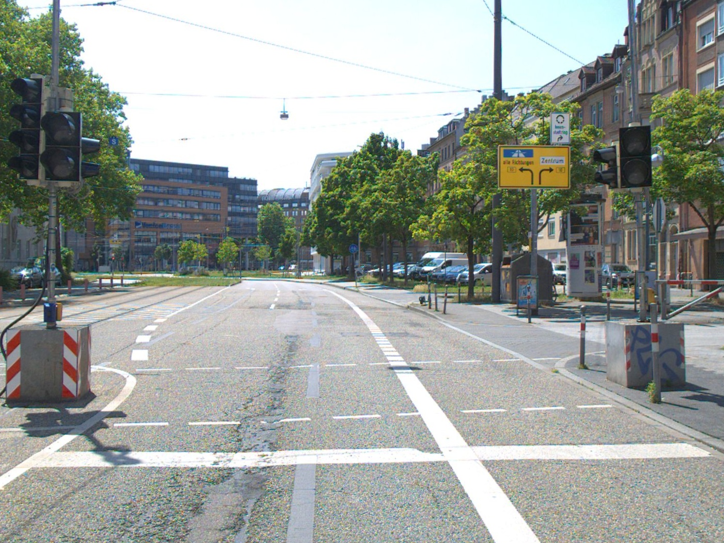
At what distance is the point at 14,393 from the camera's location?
9.00 metres

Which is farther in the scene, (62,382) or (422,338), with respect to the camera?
(422,338)

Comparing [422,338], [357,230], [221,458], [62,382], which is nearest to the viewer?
[221,458]

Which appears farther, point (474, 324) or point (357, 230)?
point (357, 230)

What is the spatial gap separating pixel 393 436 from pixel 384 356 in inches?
247

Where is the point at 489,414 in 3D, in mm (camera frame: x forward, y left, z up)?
(8641, -1318, -1409)

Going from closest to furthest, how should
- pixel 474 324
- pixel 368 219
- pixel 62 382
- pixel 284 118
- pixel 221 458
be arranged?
pixel 221 458, pixel 62 382, pixel 474 324, pixel 284 118, pixel 368 219

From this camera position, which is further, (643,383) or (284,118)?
(284,118)

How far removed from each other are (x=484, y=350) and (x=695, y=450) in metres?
8.03

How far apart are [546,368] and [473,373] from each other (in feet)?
4.13

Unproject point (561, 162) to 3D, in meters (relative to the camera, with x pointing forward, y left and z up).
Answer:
(25.31, -6.08, 3.16)

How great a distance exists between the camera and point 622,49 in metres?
10.7

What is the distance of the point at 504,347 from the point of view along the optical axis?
15608mm

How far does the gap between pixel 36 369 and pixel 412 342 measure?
28.5 feet

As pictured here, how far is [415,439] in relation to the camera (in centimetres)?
735

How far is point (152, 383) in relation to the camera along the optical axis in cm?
1067

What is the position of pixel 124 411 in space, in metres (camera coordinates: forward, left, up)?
(8.74, 2.50, -1.41)

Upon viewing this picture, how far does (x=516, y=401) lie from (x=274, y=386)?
10.3ft

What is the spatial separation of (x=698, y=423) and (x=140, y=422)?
18.0 feet

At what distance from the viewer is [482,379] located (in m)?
11.3

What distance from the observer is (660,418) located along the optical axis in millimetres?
8581

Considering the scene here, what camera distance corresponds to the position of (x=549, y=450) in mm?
7035

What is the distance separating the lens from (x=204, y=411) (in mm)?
8781
